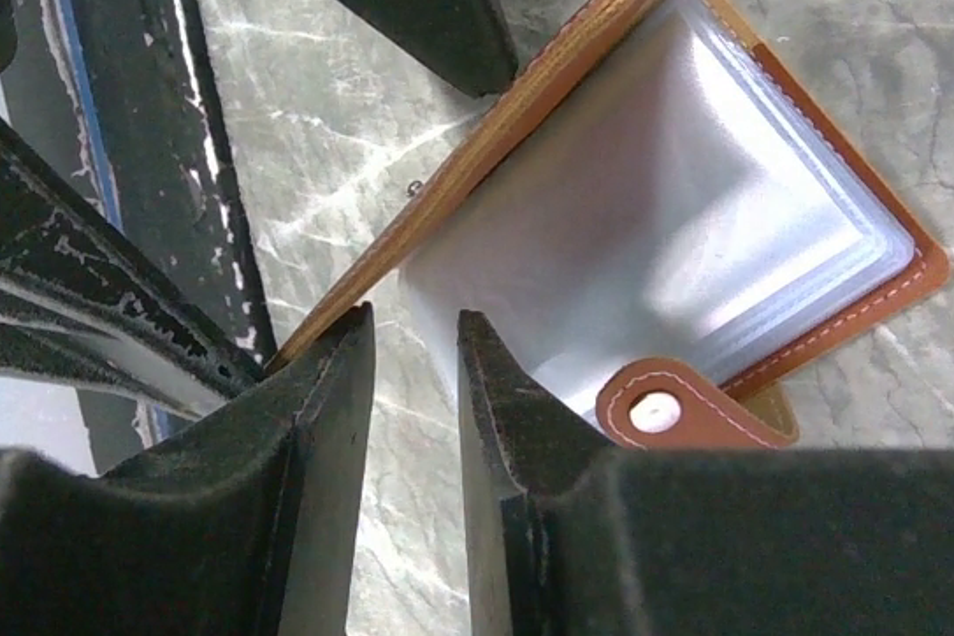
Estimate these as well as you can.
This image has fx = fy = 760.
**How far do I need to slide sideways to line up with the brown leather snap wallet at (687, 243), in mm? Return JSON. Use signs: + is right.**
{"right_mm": 55}

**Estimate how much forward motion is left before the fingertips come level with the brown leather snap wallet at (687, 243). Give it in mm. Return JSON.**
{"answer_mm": 14}

